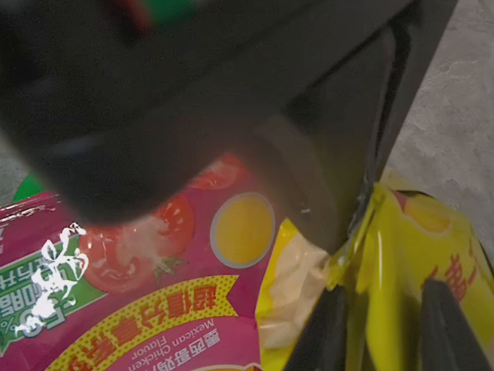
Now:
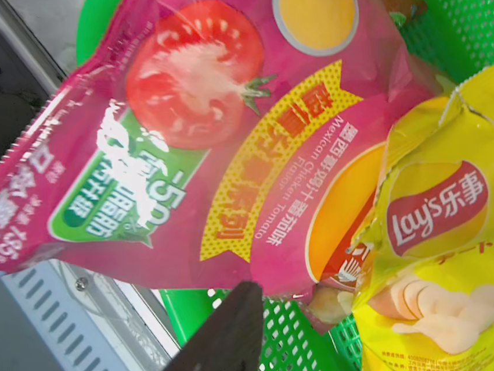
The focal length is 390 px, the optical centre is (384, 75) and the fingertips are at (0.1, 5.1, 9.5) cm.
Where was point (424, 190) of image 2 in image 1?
out of view
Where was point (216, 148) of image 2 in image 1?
[111, 295]
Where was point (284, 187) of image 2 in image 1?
[135, 358]
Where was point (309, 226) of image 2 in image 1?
out of view
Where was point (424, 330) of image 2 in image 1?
out of view
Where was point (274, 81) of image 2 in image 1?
[183, 266]
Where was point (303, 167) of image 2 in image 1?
[160, 347]
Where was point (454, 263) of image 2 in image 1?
out of view
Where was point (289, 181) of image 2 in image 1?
[143, 355]
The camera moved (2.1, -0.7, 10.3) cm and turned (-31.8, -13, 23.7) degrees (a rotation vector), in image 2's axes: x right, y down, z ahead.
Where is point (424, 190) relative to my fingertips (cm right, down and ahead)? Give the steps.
In image 1: out of view, so can't triangulate
Estimated depth ≈ 14.4 cm
Right of the camera ≈ 1.5 cm
Down from the camera ≈ 3.9 cm
Offset = (right, down, depth) - fingertips = (1.5, 3.9, 14.4) - (0.1, 5.1, 9.5) = (1.4, -1.2, 4.9) cm
Would the fingertips close on that exact spot? no
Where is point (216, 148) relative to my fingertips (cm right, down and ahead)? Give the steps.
In image 1: (111, 295)
Lens distortion: small, but non-square pixels can throw off triangulation
Estimated depth ≈ 15.9 cm
Right of the camera ≈ -6.8 cm
Down from the camera ≈ 2.7 cm
Offset = (right, down, depth) - fingertips = (-6.8, 2.7, 15.9) - (0.1, 5.1, 9.5) = (-6.9, -2.4, 6.4) cm
Would the fingertips close on that exact spot? no
